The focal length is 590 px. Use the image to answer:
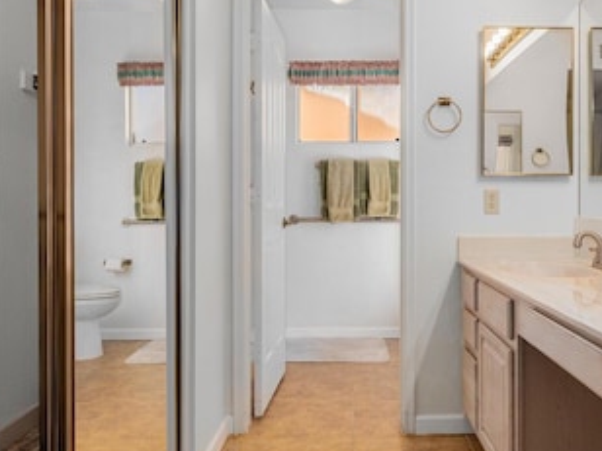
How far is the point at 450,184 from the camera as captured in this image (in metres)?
2.54

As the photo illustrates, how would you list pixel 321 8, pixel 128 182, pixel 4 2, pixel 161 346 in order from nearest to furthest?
pixel 4 2 < pixel 128 182 < pixel 161 346 < pixel 321 8

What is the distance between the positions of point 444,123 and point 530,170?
429mm

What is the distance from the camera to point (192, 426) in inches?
83.9

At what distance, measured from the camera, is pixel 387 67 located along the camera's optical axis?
4175mm

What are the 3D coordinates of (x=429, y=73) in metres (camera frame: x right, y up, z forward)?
(0.56, 0.67, 2.52)

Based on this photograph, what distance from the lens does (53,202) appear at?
4.20 feet

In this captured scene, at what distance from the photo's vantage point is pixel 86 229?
4.76 feet

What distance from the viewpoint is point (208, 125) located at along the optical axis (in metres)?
2.29

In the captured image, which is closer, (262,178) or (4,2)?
(4,2)

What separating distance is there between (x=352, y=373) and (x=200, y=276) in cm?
162

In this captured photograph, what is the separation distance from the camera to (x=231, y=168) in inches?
104

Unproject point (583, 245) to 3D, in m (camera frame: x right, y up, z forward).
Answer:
(1.21, -0.08, 2.40)

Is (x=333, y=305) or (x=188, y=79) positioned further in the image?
(x=333, y=305)

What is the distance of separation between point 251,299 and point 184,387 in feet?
2.43

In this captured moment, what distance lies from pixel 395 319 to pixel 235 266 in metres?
2.00

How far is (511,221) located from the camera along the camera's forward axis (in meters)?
2.51

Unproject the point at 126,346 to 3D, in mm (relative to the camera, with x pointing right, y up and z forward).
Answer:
(-463, -326, 1683)

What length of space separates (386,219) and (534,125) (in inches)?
72.6

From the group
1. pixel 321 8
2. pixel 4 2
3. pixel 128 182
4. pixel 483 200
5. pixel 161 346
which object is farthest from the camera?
pixel 321 8

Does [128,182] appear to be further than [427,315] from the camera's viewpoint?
No

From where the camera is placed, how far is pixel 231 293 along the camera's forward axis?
8.66 feet

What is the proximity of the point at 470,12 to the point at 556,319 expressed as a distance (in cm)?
161
